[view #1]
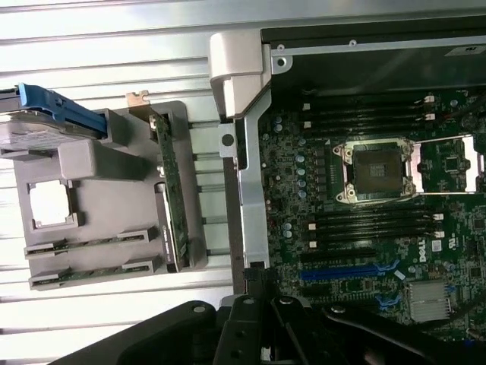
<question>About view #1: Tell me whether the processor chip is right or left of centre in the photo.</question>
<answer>right</answer>
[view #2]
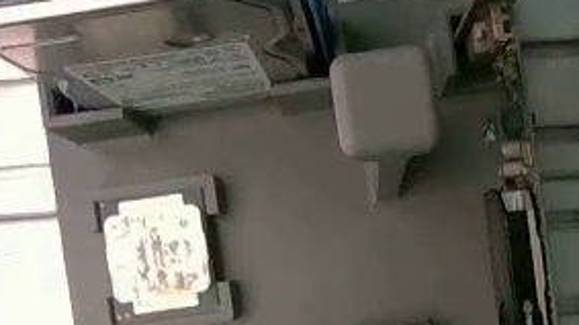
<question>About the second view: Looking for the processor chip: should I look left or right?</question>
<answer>left</answer>
